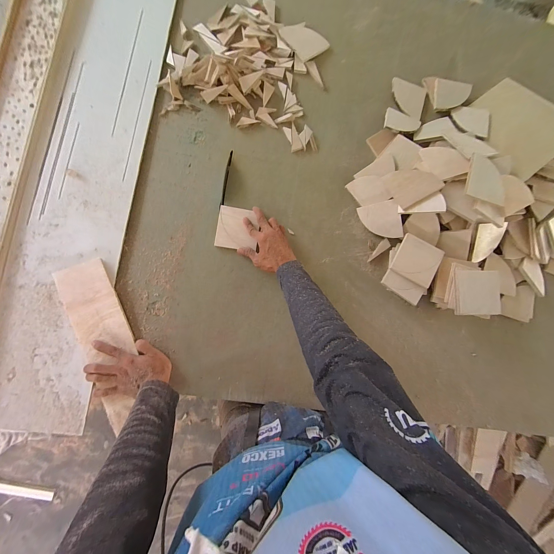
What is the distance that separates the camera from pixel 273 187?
60.2cm

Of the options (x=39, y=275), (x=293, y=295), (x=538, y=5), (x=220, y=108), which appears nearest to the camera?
(x=293, y=295)

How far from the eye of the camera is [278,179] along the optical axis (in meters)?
0.603

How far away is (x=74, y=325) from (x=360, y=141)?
32.09 inches

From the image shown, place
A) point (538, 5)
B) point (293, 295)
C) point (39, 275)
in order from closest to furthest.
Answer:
point (293, 295)
point (39, 275)
point (538, 5)

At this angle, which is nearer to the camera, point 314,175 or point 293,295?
point 293,295

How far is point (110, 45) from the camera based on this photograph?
55.1 cm

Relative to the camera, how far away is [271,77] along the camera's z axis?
604mm

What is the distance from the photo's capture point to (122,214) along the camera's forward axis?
54.7cm

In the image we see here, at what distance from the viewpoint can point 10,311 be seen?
0.502 m

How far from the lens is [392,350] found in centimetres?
60.2

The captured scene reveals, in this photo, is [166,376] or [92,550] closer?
[92,550]

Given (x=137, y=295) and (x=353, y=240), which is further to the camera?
(x=353, y=240)

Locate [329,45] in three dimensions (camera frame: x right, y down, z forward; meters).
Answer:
(0.141, -0.619, 0.631)

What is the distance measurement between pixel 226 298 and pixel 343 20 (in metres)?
0.815

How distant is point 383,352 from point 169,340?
1.709ft

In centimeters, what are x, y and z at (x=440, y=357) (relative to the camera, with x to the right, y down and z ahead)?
(42.0, 20.7, 60.7)

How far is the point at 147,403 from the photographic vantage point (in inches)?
16.79

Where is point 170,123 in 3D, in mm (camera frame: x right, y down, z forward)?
(-260, -375, 575)

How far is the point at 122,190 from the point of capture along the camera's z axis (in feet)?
1.791

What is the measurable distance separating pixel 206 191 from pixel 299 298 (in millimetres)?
356

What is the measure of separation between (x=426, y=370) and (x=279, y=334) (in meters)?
0.391

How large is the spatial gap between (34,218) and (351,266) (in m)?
0.734
